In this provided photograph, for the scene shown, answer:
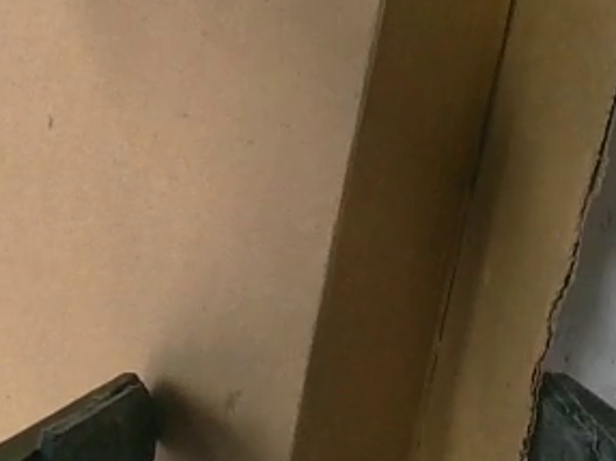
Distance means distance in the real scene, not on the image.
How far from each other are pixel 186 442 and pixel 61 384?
0.107 ft

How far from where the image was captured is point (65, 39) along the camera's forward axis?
16.0 centimetres

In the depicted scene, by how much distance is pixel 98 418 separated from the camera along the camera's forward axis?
121 millimetres

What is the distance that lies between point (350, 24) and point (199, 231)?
42mm

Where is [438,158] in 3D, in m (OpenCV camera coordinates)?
(0.022, -0.012, 0.142)

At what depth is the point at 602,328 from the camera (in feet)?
0.512

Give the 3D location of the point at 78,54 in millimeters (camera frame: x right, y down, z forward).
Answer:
(-41, -31, 158)

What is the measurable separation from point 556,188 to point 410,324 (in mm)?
36

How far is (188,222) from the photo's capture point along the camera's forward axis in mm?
144

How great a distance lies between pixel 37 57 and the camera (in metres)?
0.165

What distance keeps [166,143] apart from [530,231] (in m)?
0.063

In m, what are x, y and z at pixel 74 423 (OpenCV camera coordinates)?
(-0.032, 0.026, 0.116)

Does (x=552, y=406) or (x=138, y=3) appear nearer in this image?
(x=552, y=406)

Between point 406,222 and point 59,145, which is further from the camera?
point 59,145

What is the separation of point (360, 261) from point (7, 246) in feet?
0.252

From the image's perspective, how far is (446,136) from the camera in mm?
142

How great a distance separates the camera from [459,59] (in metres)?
0.139

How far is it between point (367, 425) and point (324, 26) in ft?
0.222

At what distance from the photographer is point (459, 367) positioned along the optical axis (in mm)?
151

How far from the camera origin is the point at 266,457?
0.136m
